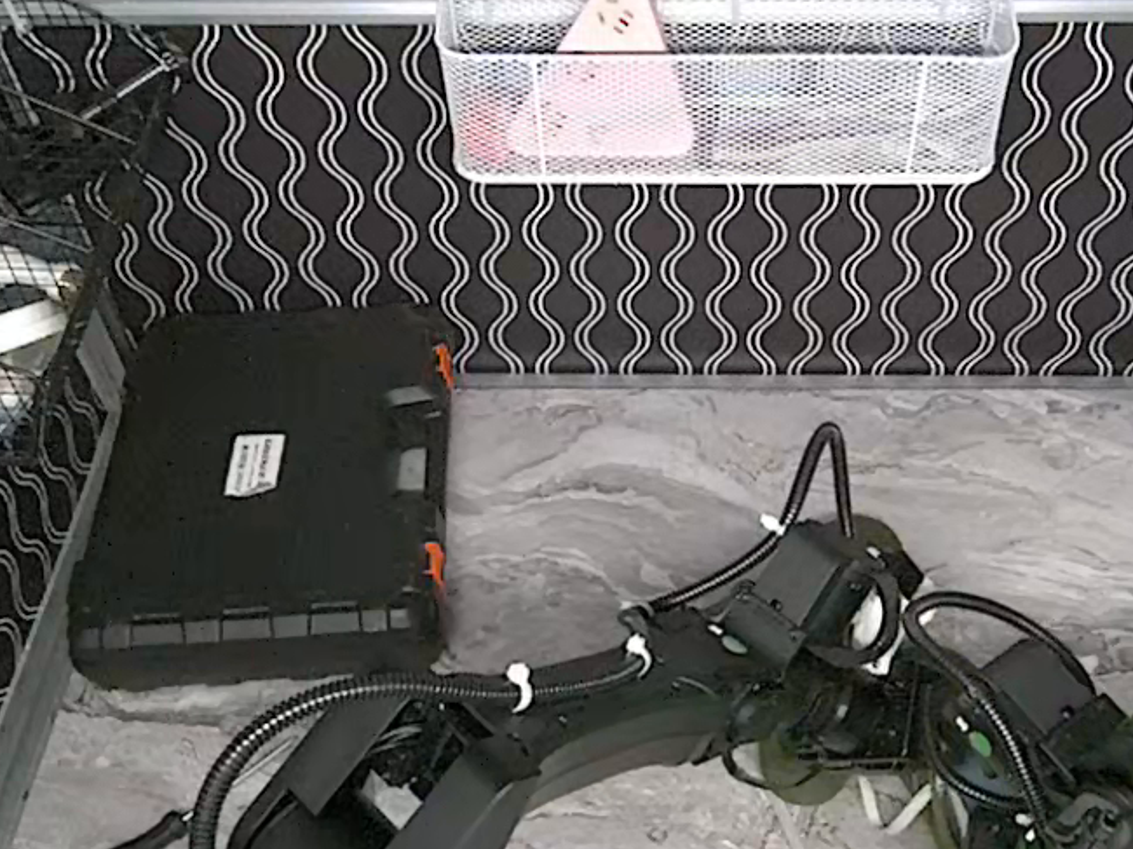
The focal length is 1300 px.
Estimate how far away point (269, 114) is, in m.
1.061
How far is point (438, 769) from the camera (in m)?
0.573
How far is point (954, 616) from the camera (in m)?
0.834
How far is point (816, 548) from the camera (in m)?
0.756
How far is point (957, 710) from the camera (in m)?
0.693
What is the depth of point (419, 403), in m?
1.130
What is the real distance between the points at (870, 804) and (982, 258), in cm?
51.2
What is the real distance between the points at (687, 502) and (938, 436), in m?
0.242
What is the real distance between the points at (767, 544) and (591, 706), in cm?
20.0
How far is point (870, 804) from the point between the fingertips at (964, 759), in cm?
9.0
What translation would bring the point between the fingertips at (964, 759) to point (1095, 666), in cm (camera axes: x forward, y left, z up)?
14.4, -13.6, 4.8
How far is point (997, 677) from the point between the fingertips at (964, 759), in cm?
23.6
